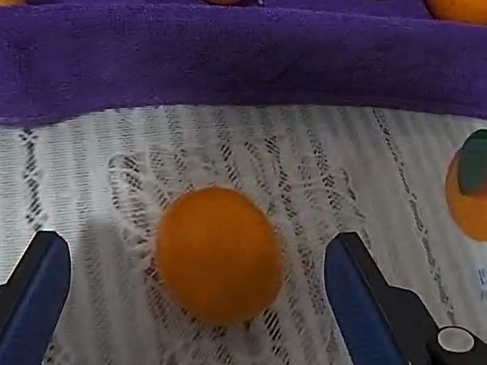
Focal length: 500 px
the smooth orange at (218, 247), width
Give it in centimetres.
~3.5 cm

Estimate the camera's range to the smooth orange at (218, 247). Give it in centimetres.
~11.7 cm

